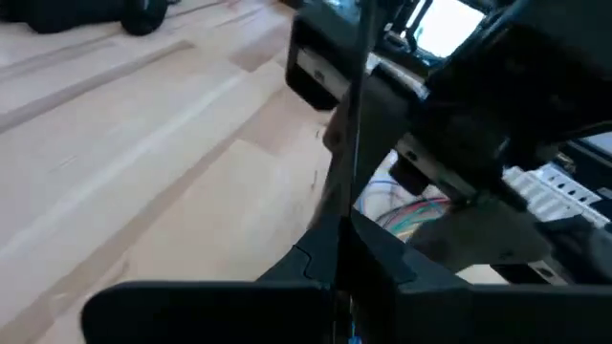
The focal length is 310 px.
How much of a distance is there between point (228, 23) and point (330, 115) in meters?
0.211

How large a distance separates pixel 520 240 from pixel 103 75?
0.330m

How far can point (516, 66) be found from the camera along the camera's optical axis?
0.111 m

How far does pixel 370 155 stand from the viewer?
0.128 meters

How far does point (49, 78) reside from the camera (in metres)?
0.248

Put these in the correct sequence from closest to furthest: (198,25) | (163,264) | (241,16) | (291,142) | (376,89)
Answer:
(376,89), (163,264), (291,142), (198,25), (241,16)

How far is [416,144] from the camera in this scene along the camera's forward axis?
0.149 meters

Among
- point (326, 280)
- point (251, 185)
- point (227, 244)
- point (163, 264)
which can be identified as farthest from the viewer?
point (251, 185)

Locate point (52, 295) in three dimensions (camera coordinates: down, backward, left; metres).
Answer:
(0.061, -0.154, 0.129)

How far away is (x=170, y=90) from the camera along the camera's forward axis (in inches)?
11.52

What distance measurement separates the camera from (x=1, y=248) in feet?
0.525

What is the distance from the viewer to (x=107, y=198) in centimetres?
19.9

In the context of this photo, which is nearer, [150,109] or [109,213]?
[109,213]

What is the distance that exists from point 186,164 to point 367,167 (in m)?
0.164

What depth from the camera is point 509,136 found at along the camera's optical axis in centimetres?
13.2

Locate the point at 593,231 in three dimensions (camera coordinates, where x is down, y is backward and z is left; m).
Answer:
(0.024, -0.132, -0.122)

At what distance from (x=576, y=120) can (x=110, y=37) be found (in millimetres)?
382

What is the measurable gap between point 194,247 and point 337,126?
119 millimetres

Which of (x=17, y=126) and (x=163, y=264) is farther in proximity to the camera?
(x=17, y=126)

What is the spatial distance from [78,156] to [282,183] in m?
0.147

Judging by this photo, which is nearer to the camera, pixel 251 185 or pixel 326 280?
pixel 326 280

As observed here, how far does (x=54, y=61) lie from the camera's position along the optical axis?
26.3 cm

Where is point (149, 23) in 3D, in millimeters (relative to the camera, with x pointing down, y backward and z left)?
(-170, -343, 178)
